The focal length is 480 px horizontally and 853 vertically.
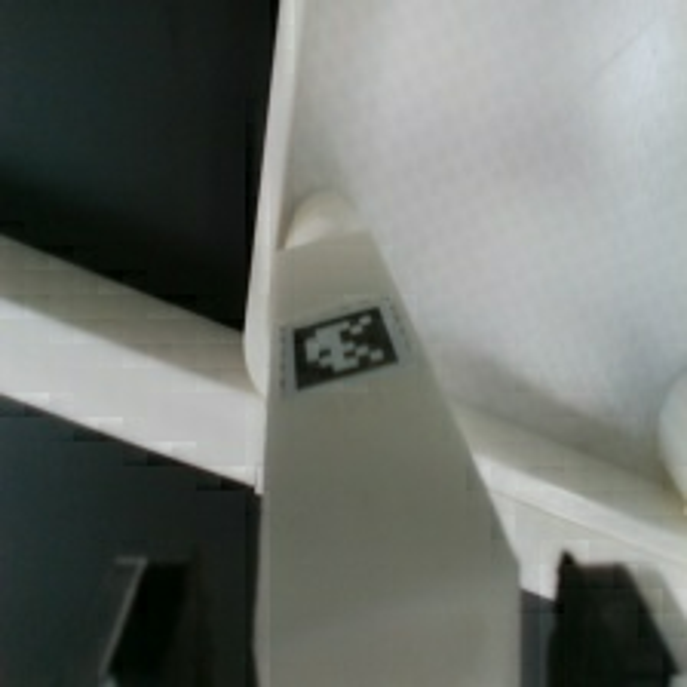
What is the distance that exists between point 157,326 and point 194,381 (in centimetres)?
2.3

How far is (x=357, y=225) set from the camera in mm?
184

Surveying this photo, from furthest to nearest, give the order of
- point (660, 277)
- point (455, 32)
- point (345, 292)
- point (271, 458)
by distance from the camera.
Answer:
1. point (660, 277)
2. point (455, 32)
3. point (345, 292)
4. point (271, 458)

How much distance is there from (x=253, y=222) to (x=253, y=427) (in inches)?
1.86

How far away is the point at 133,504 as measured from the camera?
0.704 feet

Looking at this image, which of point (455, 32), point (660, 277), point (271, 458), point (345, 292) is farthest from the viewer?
point (660, 277)

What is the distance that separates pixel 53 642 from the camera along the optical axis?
0.227 m

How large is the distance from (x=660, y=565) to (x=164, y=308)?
0.686ft

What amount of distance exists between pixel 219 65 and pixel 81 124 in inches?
2.11

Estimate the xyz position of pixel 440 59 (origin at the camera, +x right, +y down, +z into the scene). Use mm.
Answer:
(34, -58, 178)

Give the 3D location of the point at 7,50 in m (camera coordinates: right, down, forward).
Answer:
(-0.124, -0.059, 0.176)

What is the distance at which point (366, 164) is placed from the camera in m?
0.185

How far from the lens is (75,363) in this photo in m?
0.166

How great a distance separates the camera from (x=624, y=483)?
20.8 cm

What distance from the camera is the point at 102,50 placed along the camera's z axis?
6.99 inches

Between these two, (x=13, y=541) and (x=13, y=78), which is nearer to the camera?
(x=13, y=78)

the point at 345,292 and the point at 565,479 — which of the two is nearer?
the point at 345,292

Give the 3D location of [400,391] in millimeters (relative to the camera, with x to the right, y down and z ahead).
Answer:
(10, 6, 92)

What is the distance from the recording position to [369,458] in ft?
0.265

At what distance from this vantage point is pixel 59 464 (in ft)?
0.688

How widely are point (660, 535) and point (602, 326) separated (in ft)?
0.177

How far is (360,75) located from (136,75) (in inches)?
3.25

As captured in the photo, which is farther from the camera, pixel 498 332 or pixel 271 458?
pixel 498 332
